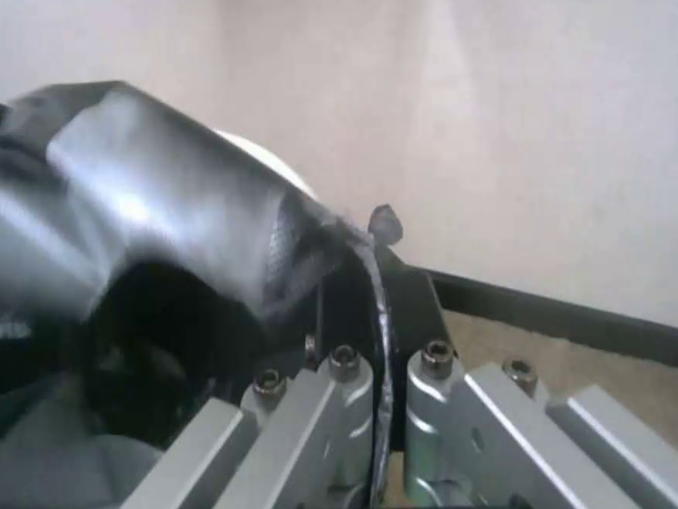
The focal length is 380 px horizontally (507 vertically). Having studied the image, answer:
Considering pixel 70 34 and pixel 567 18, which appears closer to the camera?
pixel 567 18

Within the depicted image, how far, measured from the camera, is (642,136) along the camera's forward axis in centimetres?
38.9

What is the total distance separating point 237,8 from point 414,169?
252mm

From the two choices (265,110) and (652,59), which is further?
(265,110)

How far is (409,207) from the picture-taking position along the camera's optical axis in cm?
52.4

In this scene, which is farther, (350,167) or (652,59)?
(350,167)

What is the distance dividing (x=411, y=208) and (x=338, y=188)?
10.5 cm

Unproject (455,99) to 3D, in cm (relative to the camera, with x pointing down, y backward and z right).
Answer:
(-12.9, -41.4, 12.9)

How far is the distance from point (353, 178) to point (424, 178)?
96 millimetres

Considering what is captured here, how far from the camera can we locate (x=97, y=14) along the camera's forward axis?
451mm

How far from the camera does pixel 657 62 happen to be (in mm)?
344

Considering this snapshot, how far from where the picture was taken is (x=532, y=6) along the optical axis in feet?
1.12

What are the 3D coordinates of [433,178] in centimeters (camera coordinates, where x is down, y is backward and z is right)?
(-7.4, -48.5, 12.2)

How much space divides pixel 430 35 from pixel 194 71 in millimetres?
291

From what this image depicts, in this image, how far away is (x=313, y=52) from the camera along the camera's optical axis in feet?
1.39

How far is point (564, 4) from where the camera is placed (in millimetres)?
333

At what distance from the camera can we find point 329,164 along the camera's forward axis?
0.51m

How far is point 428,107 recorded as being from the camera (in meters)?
0.43

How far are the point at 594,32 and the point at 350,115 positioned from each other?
0.822ft

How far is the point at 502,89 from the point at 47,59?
0.59m

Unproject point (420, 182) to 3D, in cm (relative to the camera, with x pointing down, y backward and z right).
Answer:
(-7.1, -49.4, 10.7)
